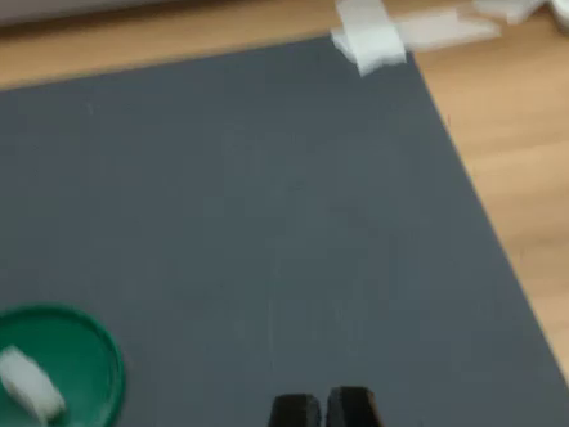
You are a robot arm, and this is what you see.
- Camera distance of the spot at pixel 308,245? Measure in cm.
- around 37.5 centimetres
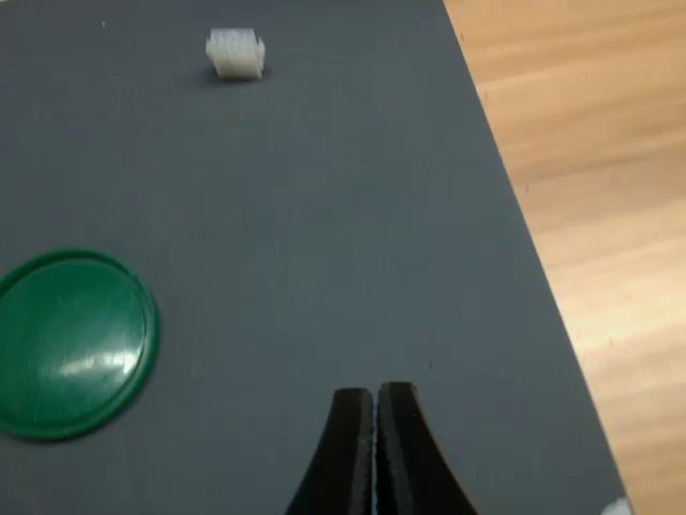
- Camera distance of the spot at pixel 145,313? Measure in cm.
- around 29.3 centimetres
